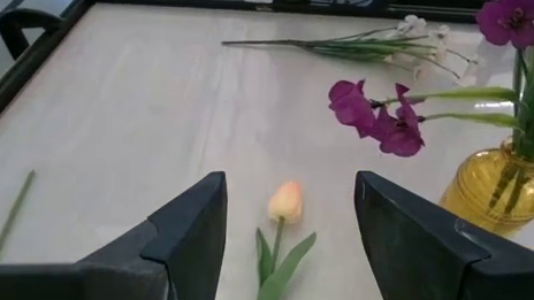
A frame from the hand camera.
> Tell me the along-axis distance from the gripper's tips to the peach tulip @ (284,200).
In the pointing direction, the distance still to close between the jaws and the peach tulip @ (284,200) is 8.5 inches.
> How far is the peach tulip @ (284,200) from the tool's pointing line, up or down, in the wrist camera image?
Aligning the fingers with the peach tulip @ (284,200), as seen in the wrist camera, takes a vertical move of 5.3 inches down.
